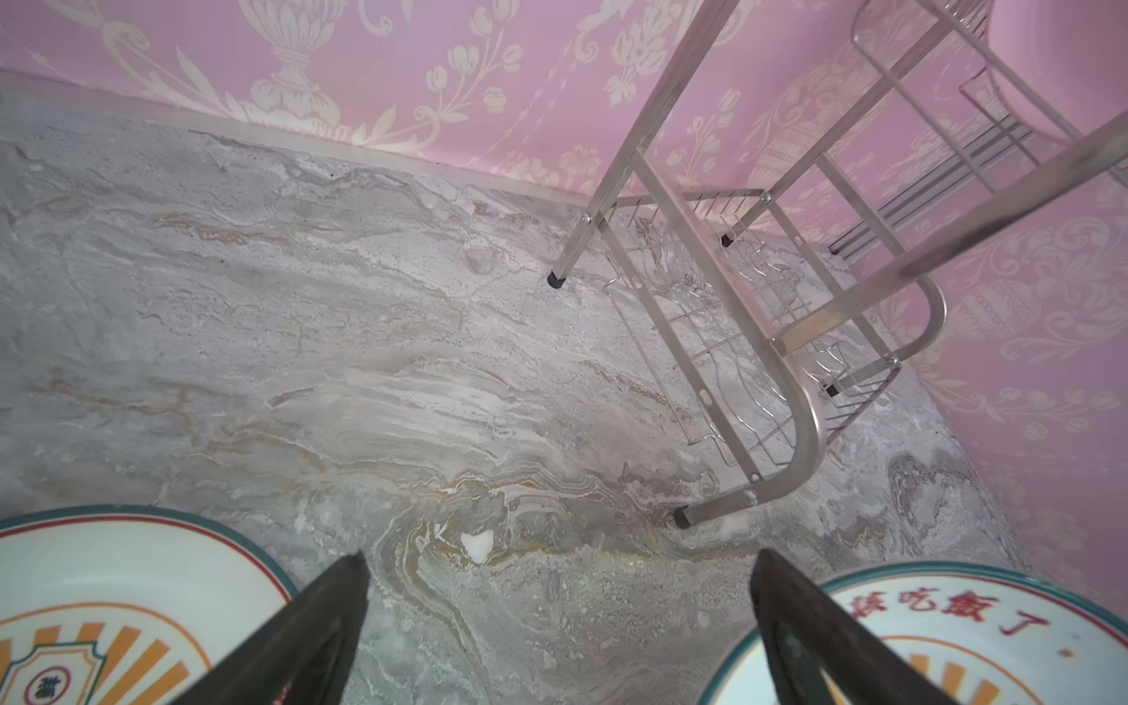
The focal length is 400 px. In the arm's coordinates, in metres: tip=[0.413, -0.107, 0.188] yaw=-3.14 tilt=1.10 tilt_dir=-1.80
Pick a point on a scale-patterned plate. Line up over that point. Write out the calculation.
Scale-patterned plate: pixel (135, 591)
Spot straight below the gripper: (428, 605)
Offset right in the picture ≈ -0.132 m
Offset up in the picture ≈ 0.004 m
Picture right, in the arm's axes = (cos(yaw), sin(yaw)) = (cos(-3.14), sin(-3.14)) = (-1.000, -0.002)
Picture up, in the arm's axes = (-sin(yaw), cos(yaw)) = (0.002, -1.000)
Move = offset right * picture right + offset up * picture up = -0.132 * (-1.000, -0.002) + 0.004 * (0.002, -1.000) = (0.132, -0.004) m
New position = tip + move = (0.413, -0.107) + (0.132, -0.004) = (0.545, -0.111) m
Distance to move = sqrt(0.132^2 + (-0.004)^2) = 0.132 m
Lined up to begin with (within 0.02 m)? 0.132 >= 0.02, so no
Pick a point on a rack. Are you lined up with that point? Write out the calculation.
Rack: pixel (785, 361)
Spot straight below the gripper: (428, 605)
Offset right in the picture ≈ 0.151 m
Offset up in the picture ≈ 0.106 m
Picture right, in the arm's axes = (cos(yaw), sin(yaw)) = (cos(-3.14), sin(-3.14)) = (-1.000, -0.002)
Picture up, in the arm's axes = (-sin(yaw), cos(yaw)) = (0.002, -1.000)
Move = offset right * picture right + offset up * picture up = 0.151 * (-1.000, -0.002) + 0.106 * (0.002, -1.000) = (-0.151, -0.106) m
New position = tip + move = (0.413, -0.107) + (-0.151, -0.106) = (0.262, -0.213) m
Distance to move = sqrt((-0.151)^2 + (-0.106)^2) = 0.184 m
Lined up (within 0.02 m)? 0.184 >= 0.02, so no
